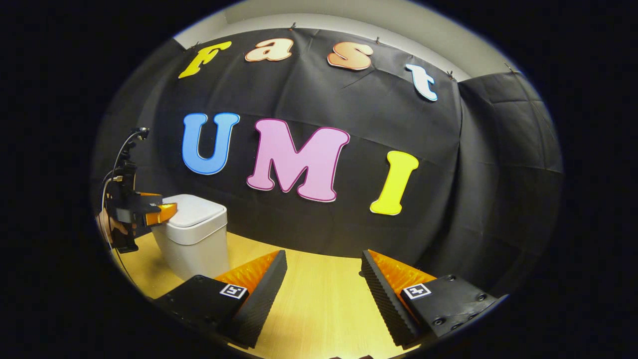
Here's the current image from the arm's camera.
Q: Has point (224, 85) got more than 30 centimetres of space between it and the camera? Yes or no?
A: yes
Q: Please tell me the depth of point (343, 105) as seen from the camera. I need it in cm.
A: approx. 53.9 centimetres
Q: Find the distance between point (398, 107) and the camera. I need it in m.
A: approx. 0.551 metres
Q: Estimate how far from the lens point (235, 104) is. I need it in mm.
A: approx. 507 millimetres
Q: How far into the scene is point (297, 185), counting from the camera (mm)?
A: approx. 600 millimetres
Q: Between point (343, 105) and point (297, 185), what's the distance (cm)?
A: approx. 39.5 centimetres
